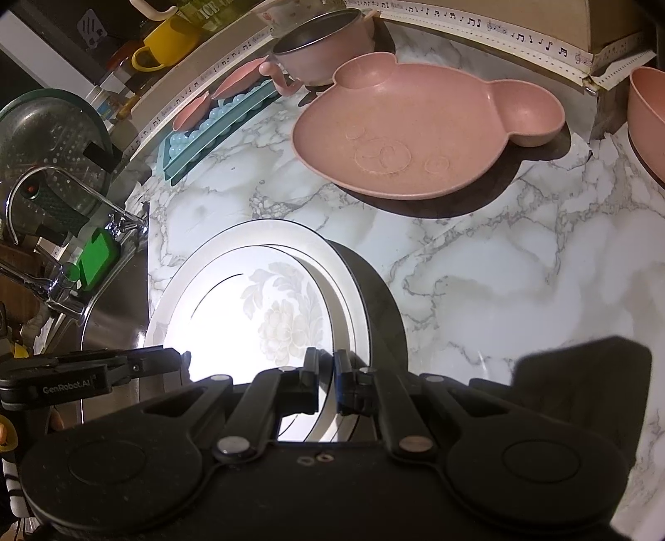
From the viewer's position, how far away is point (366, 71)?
28.5cm

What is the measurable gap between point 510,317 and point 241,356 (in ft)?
0.56

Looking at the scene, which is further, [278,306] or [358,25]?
[358,25]

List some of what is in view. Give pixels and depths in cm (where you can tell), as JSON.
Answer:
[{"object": "matte pink bear-shaped plate", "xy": [415, 124], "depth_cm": 24.6}, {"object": "colander", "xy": [45, 137]}, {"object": "yellow mug", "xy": [166, 43], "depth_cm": 36.4}]

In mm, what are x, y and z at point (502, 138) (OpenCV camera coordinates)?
(127, -104, 179)

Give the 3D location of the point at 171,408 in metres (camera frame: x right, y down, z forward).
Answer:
(-0.041, 0.034, 0.071)

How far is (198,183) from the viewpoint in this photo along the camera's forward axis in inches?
15.41

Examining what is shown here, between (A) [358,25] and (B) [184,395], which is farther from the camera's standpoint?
(A) [358,25]

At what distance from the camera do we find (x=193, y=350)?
21.5cm

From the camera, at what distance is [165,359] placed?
0.677ft

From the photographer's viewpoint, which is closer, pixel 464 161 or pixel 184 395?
pixel 184 395

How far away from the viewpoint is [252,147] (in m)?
0.36

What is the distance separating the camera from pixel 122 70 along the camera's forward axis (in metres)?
0.38

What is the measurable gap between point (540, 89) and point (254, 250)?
0.26 metres

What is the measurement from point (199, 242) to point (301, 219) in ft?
0.45

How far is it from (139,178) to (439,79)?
0.56 metres

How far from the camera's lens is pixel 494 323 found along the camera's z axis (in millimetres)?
161

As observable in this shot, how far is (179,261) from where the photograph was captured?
0.33m
